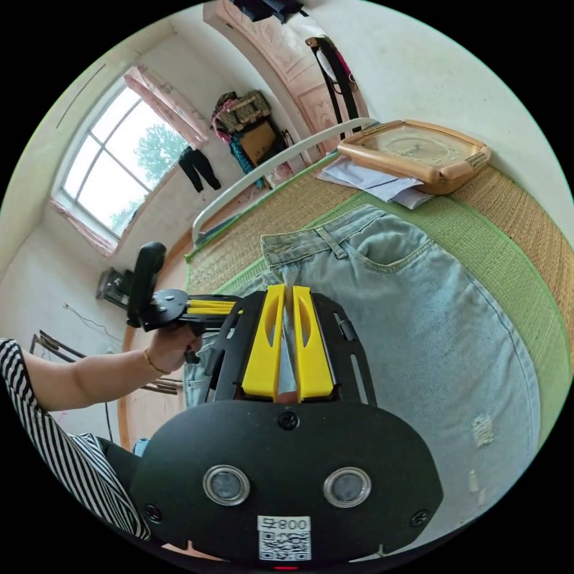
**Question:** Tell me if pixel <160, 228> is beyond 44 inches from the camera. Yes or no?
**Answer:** Yes

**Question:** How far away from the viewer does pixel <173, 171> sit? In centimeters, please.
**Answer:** 193.2 centimeters

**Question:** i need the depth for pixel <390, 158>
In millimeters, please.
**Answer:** 281 millimeters

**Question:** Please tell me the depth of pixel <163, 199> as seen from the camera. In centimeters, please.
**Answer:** 218.8 centimeters

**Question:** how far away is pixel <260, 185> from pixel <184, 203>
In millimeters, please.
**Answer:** 1527 millimeters

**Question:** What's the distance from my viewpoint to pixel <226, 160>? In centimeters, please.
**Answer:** 211.5 centimeters

